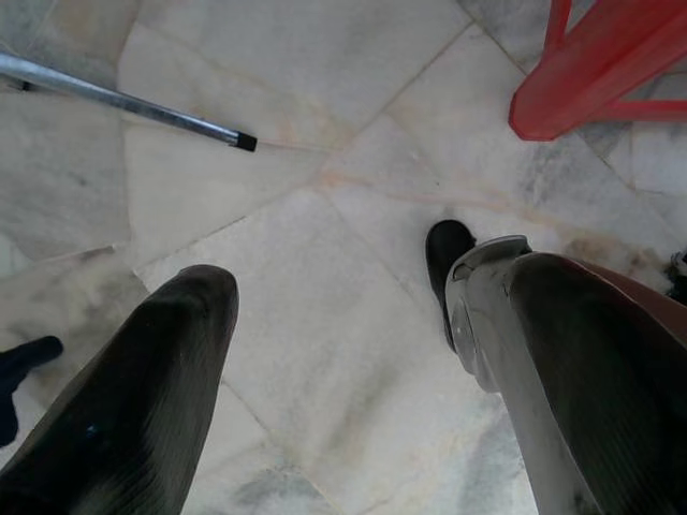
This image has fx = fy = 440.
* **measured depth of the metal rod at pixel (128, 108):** 0.51 m
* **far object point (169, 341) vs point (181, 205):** point (181, 205)
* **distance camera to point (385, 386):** 0.65 m
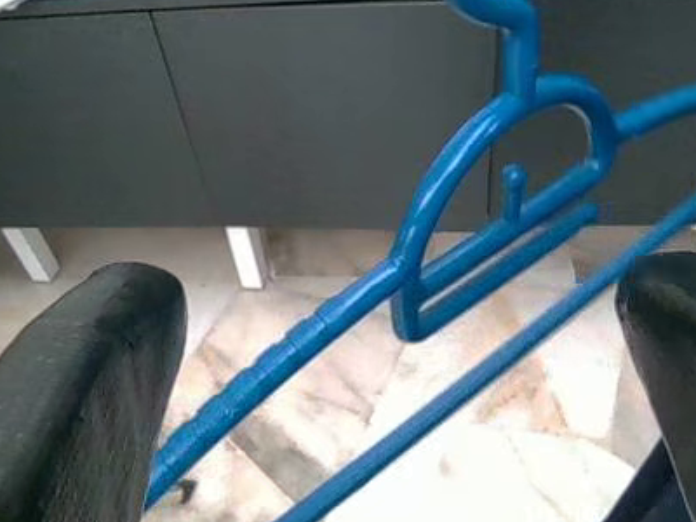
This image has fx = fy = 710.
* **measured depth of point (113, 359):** 0.07 m
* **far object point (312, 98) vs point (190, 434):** point (312, 98)
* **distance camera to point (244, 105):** 0.88 m
